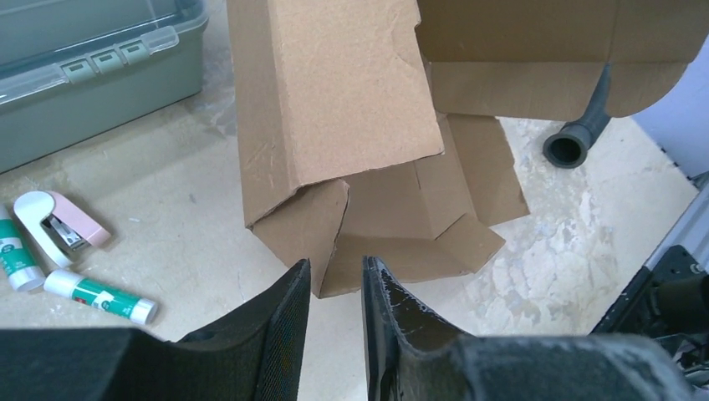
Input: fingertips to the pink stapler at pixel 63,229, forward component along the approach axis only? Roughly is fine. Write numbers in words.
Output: one hundred millimetres
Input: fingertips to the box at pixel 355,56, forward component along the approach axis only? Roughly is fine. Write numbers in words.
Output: sixty-six millimetres
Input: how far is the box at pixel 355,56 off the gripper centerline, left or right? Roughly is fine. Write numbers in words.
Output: right by six millimetres
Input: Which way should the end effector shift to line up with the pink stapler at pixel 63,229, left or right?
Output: left
